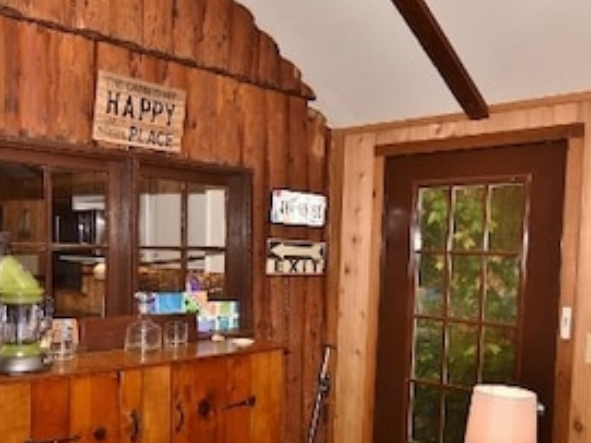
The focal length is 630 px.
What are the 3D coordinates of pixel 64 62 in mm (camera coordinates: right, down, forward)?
(-853, -575, 2407)

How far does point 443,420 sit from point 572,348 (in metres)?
0.75

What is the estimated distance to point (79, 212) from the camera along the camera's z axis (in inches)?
99.3

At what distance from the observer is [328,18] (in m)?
2.85

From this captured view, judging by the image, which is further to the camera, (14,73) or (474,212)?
(474,212)

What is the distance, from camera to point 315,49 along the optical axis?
3.06 m

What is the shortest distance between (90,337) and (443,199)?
1733 millimetres

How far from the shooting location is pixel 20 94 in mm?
2285

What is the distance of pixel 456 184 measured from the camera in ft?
9.91

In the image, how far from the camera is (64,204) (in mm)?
2480

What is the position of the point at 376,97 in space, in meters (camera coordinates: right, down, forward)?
(0.39, -0.59, 3.13)

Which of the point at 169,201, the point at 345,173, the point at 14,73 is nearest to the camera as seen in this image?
the point at 14,73

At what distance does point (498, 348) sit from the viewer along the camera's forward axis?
2.81 m

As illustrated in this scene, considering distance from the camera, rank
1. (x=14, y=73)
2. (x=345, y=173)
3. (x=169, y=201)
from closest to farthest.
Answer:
(x=14, y=73) < (x=169, y=201) < (x=345, y=173)

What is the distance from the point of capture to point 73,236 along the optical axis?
2500 mm

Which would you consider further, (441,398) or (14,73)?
(441,398)

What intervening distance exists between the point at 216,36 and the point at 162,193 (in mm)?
746

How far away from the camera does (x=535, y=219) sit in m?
2.74

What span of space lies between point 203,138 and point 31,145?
30.6 inches

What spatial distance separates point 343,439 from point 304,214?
4.07 ft

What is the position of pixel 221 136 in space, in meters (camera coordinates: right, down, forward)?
(-0.34, -0.37, 2.93)

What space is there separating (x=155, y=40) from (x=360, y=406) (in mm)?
2040

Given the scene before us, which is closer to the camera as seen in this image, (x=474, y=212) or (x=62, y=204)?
(x=62, y=204)
